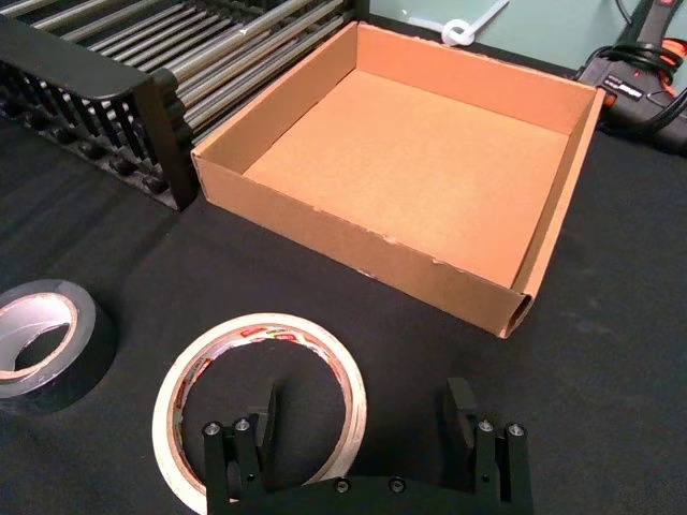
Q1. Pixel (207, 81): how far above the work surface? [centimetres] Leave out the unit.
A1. 6

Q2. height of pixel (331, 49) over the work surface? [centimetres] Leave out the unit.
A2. 3

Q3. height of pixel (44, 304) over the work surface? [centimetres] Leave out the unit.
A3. 2

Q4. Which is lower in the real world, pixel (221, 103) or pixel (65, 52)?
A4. pixel (221, 103)

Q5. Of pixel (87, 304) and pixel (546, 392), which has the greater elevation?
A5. pixel (87, 304)

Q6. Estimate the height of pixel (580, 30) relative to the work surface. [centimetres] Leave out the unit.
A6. 3

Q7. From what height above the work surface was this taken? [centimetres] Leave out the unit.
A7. 19

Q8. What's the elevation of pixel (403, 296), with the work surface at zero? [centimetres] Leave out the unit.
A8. 0

